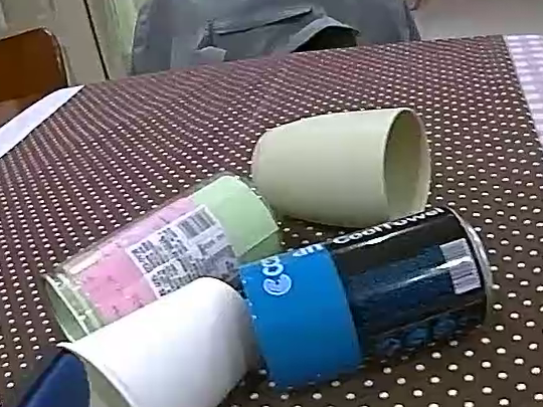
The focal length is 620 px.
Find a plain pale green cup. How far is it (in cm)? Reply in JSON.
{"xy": [346, 167], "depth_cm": 38.0}
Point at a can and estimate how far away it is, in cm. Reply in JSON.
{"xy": [391, 289], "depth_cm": 27.6}
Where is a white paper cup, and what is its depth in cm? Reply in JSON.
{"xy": [168, 362], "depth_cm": 25.4}
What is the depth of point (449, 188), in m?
0.449
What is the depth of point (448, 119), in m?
0.559
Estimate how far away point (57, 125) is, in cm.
75.6
